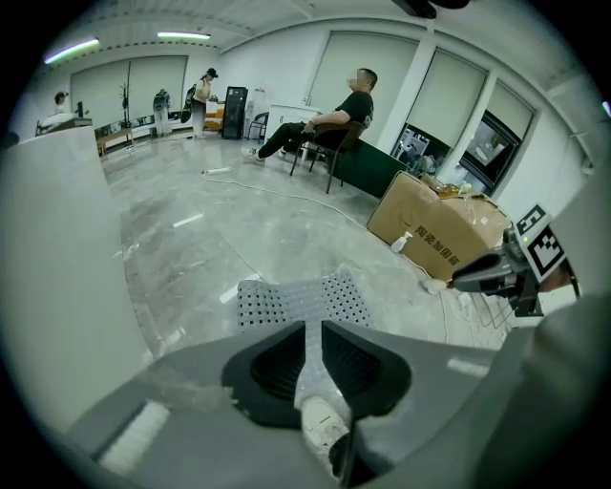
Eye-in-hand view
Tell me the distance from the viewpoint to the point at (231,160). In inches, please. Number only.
53.9
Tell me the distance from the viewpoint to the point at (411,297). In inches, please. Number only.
25.8
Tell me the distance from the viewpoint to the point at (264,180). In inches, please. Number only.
45.2
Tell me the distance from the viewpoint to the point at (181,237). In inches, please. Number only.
21.6
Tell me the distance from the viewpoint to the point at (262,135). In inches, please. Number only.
98.8
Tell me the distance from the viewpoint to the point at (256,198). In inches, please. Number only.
36.4
